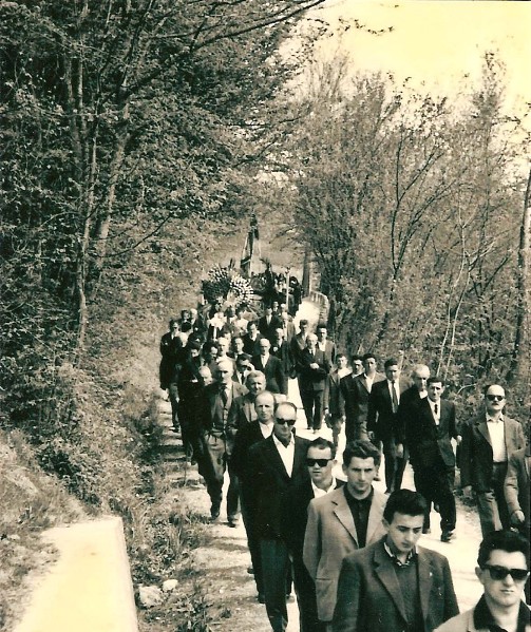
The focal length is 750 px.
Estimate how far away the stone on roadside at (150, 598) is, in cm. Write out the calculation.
Opposite edges: (137, 597), (163, 597)
Physical size: about 23.7 cm
Apparent size = 163 - 137 = 26 px
Distance = focal length * physical size / apparent size = 750 * 23.7 / 26 = 683.7 cm
